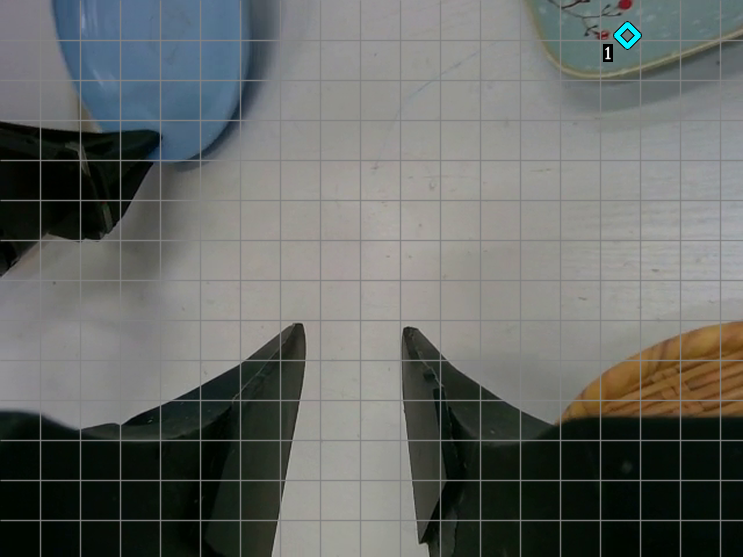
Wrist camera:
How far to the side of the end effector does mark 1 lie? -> For mark 1: 10.6 centimetres right.
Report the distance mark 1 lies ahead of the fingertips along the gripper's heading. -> 10.7 centimetres ahead.
